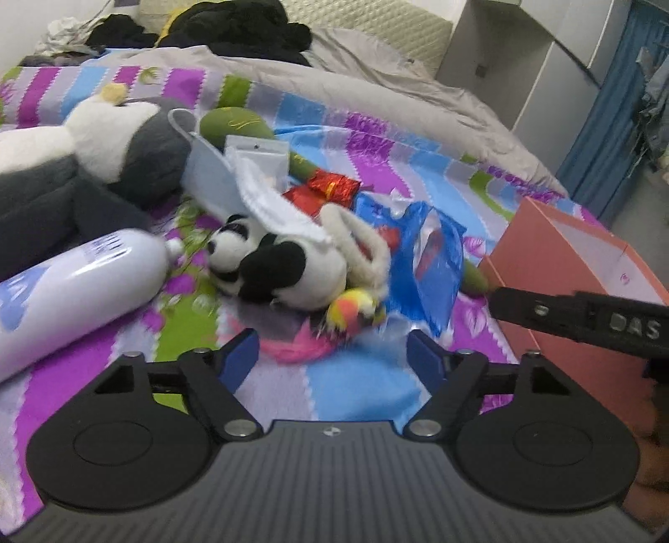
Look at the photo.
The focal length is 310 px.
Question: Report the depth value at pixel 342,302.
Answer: 205 mm.

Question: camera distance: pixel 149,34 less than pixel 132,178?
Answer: No.

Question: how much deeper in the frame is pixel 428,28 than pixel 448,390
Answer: 1388 mm.

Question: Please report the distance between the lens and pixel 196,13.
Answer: 678 mm.

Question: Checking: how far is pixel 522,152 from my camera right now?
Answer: 750 mm.

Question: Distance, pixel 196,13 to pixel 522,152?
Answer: 1090 mm.

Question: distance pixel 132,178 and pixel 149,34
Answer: 1546 mm.

